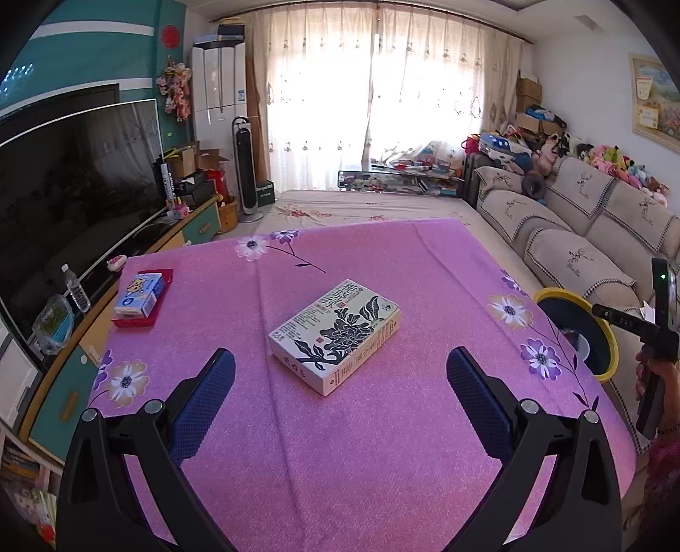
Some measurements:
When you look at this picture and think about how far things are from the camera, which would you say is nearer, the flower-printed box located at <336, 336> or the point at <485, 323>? the flower-printed box located at <336, 336>
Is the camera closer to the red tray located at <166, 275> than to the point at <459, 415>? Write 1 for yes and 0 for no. 0
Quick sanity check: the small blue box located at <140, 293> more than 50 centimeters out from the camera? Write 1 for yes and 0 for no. 0
